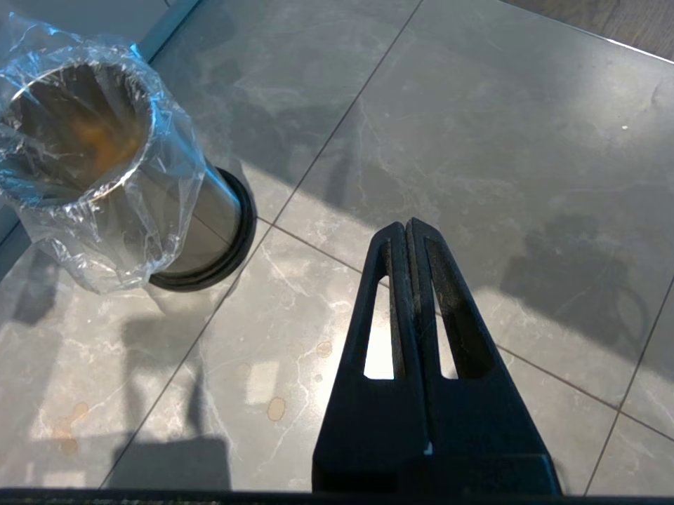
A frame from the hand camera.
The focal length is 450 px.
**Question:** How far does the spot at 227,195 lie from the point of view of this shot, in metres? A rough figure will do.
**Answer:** about 0.71 metres

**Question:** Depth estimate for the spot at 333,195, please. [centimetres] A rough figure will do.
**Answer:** about 75 centimetres

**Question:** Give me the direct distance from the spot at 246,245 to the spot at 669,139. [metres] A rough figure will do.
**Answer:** about 0.70 metres

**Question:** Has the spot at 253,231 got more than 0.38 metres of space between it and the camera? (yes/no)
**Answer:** yes

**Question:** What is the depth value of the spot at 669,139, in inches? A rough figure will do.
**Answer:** about 27 inches

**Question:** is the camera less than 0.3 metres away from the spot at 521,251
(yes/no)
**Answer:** no

